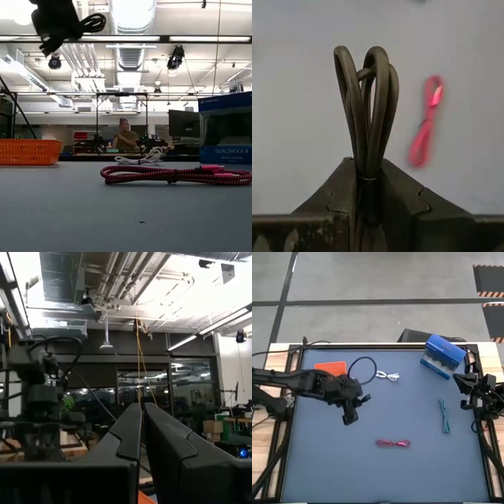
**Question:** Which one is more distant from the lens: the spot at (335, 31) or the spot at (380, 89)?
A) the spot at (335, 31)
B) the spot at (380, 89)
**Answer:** A)

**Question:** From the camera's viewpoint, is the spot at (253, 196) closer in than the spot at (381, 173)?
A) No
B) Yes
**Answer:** A)

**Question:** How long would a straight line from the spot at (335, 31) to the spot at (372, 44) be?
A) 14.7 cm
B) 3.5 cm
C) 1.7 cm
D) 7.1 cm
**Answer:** D)

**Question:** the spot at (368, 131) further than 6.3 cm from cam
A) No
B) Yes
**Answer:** B)

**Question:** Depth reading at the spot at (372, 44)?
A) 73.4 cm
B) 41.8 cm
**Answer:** B)

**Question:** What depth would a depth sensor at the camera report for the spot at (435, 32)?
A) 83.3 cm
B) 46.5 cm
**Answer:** B)

